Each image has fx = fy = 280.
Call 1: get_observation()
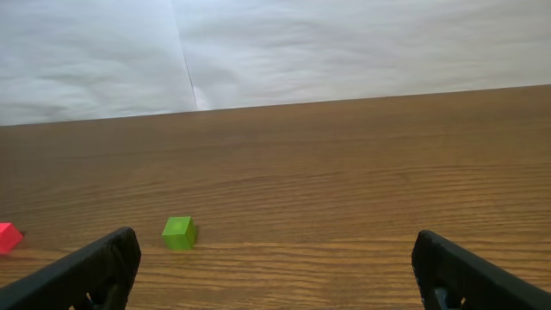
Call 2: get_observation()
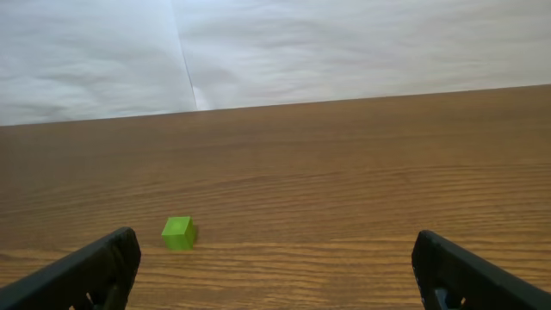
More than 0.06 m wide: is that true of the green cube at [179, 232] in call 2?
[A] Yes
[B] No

[B]

